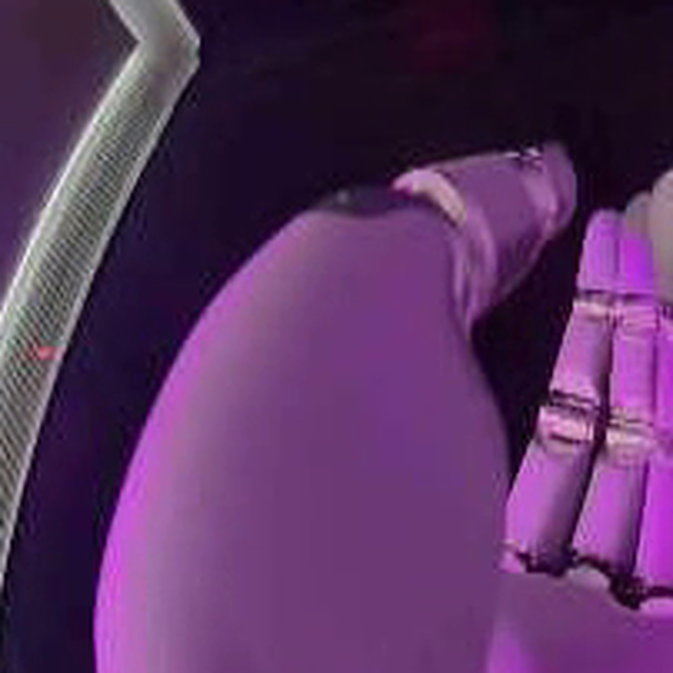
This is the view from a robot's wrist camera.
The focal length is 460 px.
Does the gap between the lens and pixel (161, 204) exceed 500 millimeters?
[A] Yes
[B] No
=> A
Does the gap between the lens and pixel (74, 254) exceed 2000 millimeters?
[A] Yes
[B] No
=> B
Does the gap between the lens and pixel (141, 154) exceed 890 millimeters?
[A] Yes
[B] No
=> A
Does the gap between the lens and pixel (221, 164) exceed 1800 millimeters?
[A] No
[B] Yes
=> A
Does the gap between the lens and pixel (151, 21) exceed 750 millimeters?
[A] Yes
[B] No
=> A
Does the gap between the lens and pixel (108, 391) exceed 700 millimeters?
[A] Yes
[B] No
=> A
